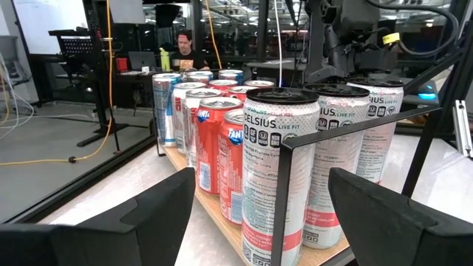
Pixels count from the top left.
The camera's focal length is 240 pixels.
> left or right to line up w/ the zero-sugar can seen at 230,134?
left
> teleop check: sideways distance from claw to the white can seen at 386,95?
right by 13.4 cm
> What's the approach-axis offset to the red Coca-Cola can seen at 216,106 from the fingertips?
about 18.3 cm
> From the end effector's own viewpoint, up or down to point at the white can seen at 386,95?
up
> Identify whether the red Coca-Cola can seen at 216,106 is left or right of the gripper in the image.
left
> Along the direction of approach, how far does the white can seen at 386,95 lie ahead of the tips?
about 13.4 cm
